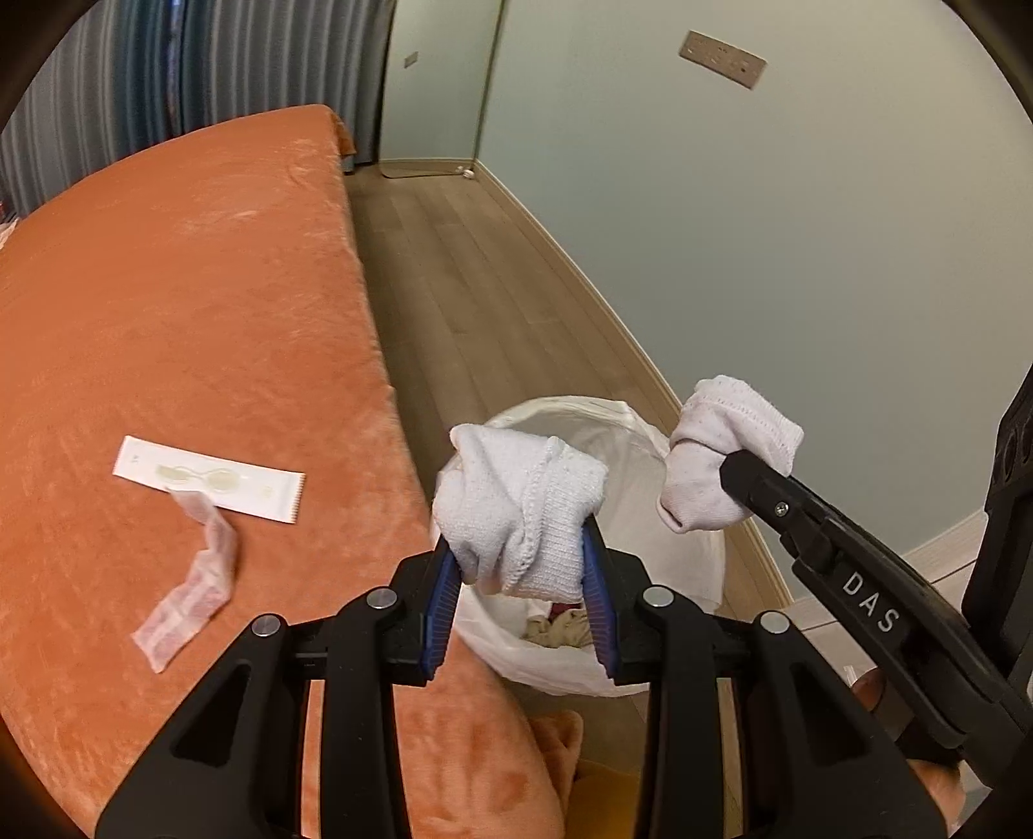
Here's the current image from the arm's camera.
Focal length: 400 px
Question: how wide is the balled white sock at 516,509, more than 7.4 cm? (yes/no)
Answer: No.

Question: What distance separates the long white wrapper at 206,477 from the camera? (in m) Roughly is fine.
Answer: 0.26 m.

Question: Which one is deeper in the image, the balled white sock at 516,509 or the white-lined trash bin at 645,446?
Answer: The white-lined trash bin.

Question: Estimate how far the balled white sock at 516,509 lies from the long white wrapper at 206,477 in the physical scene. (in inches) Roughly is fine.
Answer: 12 in.

